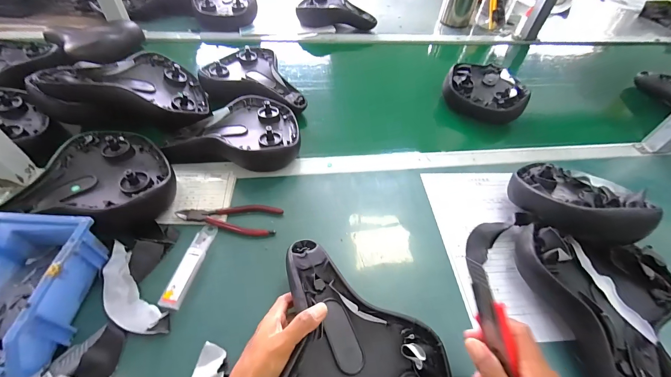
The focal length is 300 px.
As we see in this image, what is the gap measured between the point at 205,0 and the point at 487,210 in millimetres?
995

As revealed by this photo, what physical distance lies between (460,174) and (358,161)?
0.657 feet

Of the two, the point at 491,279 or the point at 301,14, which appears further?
the point at 301,14

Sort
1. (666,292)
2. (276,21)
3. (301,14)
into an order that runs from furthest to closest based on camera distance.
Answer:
(276,21), (301,14), (666,292)

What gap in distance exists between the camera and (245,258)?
16.71 inches

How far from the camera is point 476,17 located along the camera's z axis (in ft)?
3.546

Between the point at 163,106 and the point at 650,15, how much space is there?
1.871 meters

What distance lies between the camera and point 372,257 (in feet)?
1.467

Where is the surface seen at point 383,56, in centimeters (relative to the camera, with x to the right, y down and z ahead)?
(20.7, -56.6, 126.8)

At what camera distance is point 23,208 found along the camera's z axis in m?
0.406

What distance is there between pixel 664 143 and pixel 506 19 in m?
0.668

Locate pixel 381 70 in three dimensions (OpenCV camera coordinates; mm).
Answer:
(203, -519, 1293)

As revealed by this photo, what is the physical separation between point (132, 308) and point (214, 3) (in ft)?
3.049

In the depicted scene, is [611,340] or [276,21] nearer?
[611,340]

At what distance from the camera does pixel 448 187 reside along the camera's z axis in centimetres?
55.1

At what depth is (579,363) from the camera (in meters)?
0.375

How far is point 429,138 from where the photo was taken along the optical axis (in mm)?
1361

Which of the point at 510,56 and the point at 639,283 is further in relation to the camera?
the point at 510,56

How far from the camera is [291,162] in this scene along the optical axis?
0.545 m

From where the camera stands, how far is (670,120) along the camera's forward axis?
2.090 feet

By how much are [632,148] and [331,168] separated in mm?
686

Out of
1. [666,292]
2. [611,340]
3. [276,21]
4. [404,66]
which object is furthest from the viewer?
[276,21]

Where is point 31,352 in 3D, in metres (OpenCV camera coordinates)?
(-0.312, 0.168, 0.303)
